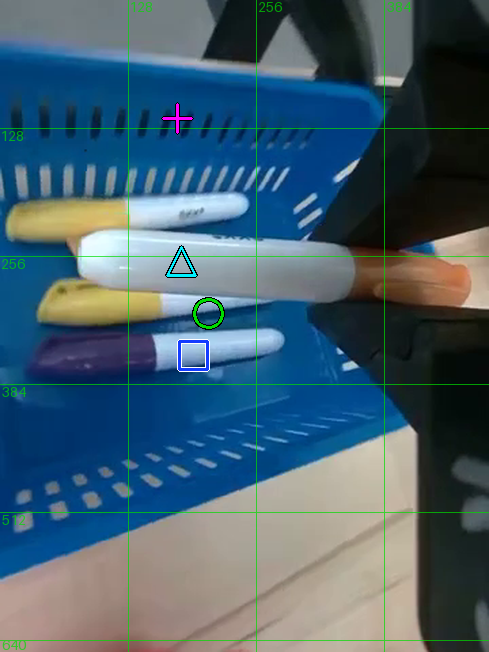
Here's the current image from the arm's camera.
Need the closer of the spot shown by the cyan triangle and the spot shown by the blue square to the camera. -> The spot shown by the cyan triangle
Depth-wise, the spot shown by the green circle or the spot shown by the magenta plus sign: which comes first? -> The spot shown by the magenta plus sign
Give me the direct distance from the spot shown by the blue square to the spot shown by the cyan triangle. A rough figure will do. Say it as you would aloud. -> Eight centimetres
